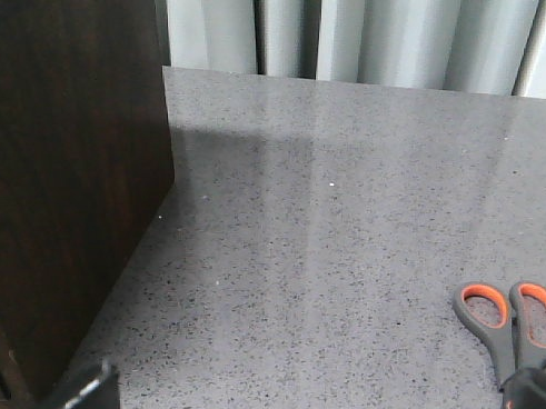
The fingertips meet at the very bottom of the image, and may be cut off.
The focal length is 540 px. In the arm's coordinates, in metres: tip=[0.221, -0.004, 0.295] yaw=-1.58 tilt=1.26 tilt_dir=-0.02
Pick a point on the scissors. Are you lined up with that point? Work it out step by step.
Scissors: at (515, 350)
Spot straight below the gripper: below the image
Error right in the image ≈ 0.129 m
Error up in the image ≈ 0.169 m
Image right, in the arm's axes = (cos(yaw), sin(yaw)) = (cos(-1.58), sin(-1.58)) = (-0.009, -1.000)
Image up, in the arm's axes = (-sin(yaw), cos(yaw)) = (1.000, -0.009)
Move = error right × image right + error up × image up = 0.129 × (-0.009, -1.000) + 0.169 × (1.000, -0.009) = (0.168, -0.131) m
New position = tip + move = (0.221, -0.004) + (0.168, -0.131) = (0.389, -0.135) m
Length of the move = √(0.168² + (-0.131)²) = 0.213 m
Lined up (within 0.02 m)? 0.213 ≥ 0.02, so no
